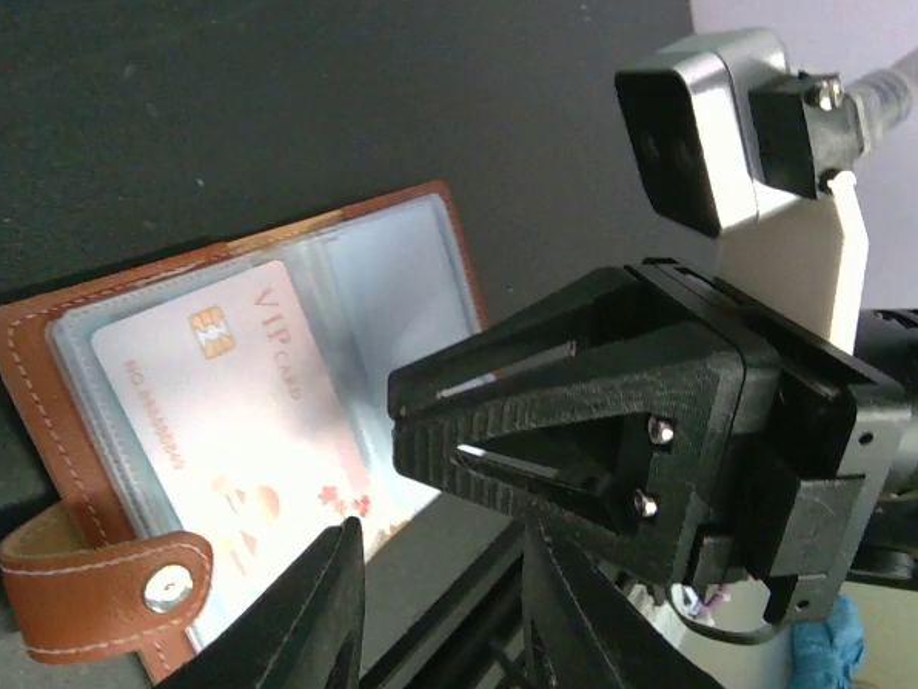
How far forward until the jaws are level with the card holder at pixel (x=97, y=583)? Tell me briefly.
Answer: Around 0.9 centimetres forward.
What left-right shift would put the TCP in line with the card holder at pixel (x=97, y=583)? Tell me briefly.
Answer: Close to 6.5 centimetres to the left.
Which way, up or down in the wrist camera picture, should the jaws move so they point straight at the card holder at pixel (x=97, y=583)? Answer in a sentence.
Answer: Go down.
